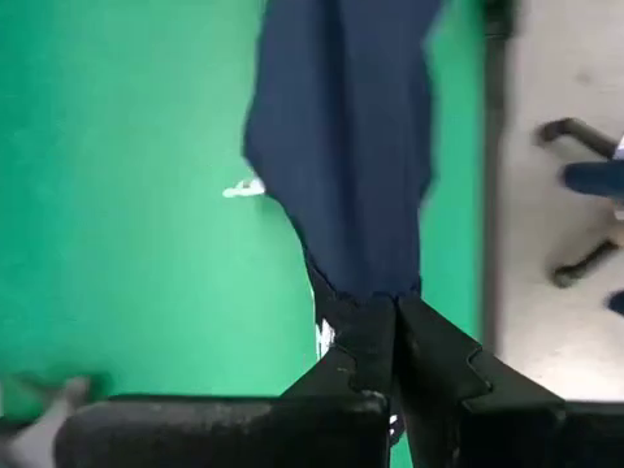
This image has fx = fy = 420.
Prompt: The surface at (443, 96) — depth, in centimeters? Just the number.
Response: 33.6

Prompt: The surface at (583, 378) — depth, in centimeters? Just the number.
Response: 107.3

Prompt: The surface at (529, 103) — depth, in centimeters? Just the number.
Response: 114.2

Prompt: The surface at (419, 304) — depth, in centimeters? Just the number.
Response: 9.4

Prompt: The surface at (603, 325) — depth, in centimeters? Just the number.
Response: 107.7

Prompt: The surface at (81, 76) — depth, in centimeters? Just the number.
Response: 35.8

